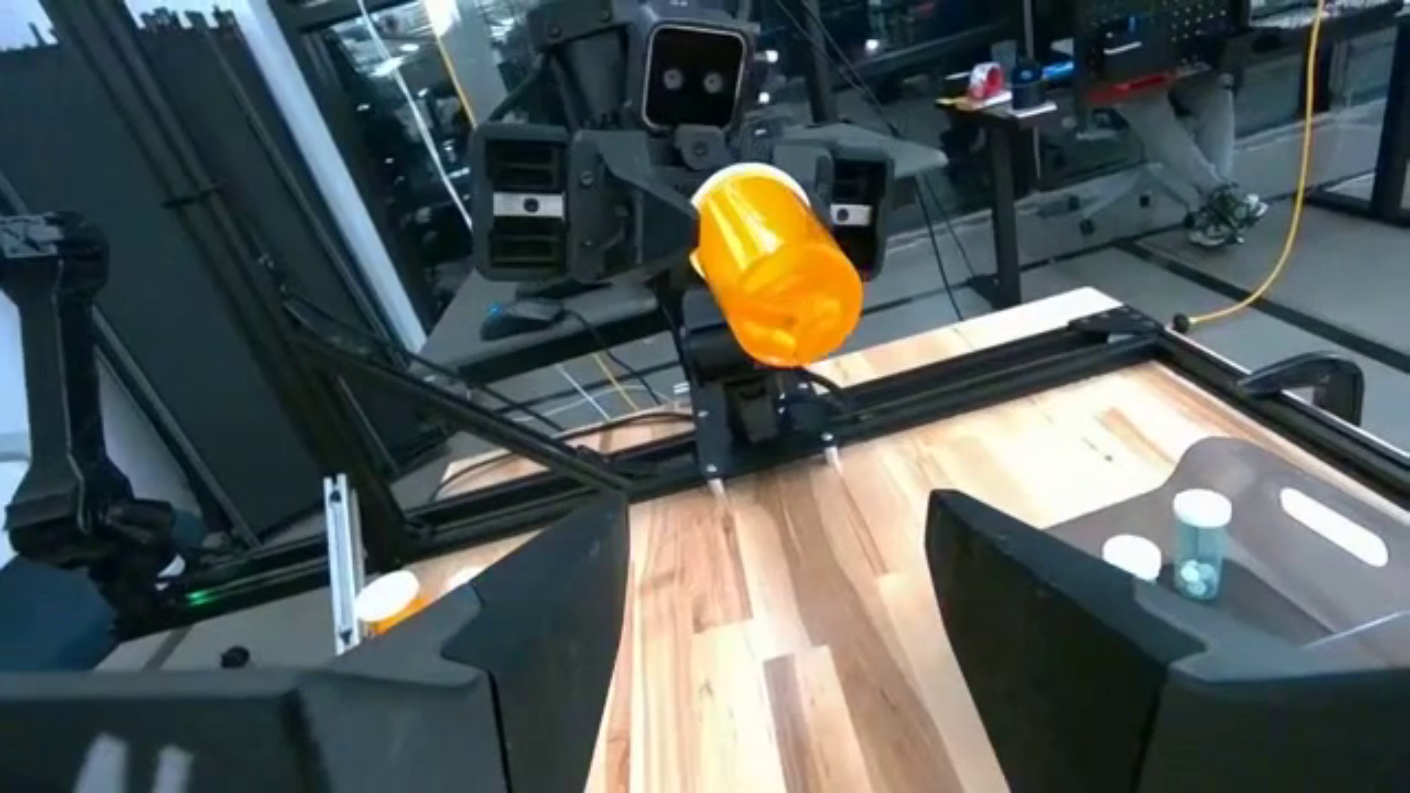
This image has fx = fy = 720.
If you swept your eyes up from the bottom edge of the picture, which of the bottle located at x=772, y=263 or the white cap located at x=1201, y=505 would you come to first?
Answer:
the white cap
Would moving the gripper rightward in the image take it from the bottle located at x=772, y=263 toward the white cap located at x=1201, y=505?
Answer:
yes
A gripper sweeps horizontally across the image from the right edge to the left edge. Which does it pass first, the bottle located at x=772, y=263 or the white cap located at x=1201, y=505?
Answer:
the white cap
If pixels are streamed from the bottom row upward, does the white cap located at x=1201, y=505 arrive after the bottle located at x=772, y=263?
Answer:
no
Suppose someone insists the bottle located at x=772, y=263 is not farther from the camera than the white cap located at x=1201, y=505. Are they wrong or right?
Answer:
right
